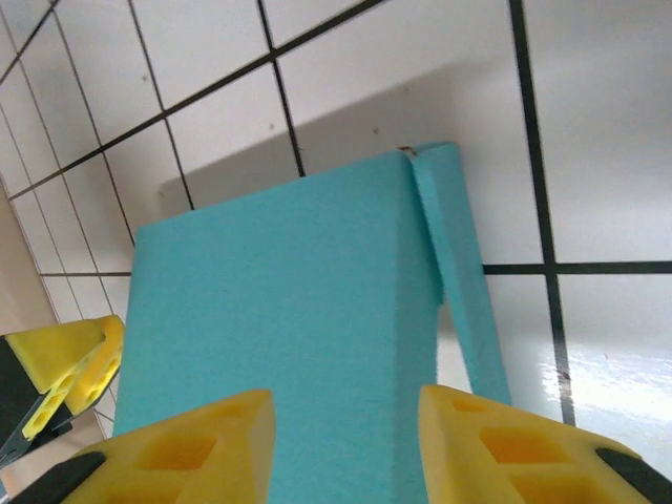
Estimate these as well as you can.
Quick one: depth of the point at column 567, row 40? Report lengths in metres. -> around 0.113 m
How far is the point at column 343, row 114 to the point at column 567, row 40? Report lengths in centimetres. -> around 8.1 cm
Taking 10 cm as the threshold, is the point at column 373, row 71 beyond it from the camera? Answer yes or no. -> yes
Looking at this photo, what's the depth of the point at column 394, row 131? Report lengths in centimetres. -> around 15.5 cm
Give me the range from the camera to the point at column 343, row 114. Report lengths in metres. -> around 0.167 m
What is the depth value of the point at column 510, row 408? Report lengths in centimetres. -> around 7.6 cm
